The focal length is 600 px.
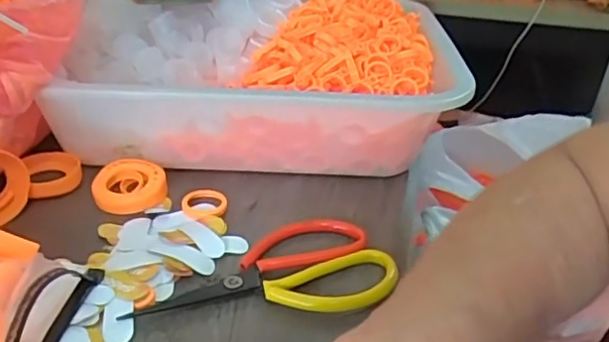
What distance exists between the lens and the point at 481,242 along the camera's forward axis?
0.936ft

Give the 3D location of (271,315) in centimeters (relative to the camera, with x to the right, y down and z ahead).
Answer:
(-2.1, 9.0, 37.2)

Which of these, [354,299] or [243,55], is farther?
[243,55]

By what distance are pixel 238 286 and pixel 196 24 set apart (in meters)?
0.27

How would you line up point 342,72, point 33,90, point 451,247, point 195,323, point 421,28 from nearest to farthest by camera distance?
1. point 451,247
2. point 195,323
3. point 33,90
4. point 342,72
5. point 421,28

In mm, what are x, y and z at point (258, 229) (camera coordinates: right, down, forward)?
(-35, 44, 450)

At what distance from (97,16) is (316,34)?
7.93 inches

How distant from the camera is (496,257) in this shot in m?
0.28

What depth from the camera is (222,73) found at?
53.3cm

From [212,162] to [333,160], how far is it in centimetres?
10.0

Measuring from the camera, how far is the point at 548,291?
0.918 ft

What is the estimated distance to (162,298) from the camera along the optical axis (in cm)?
38.4

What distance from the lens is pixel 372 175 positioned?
50.9 cm

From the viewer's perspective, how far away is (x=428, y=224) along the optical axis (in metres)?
0.53

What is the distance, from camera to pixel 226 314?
0.37 m

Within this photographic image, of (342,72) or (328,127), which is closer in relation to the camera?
(328,127)

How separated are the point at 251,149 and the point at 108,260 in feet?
0.49

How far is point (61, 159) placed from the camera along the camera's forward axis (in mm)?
503

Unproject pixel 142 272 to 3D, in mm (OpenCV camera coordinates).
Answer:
(-107, 67, 393)

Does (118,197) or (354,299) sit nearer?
(354,299)

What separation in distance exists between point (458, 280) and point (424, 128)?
8.81 inches

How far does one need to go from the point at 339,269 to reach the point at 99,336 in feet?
0.53

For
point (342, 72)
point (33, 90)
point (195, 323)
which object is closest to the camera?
point (195, 323)
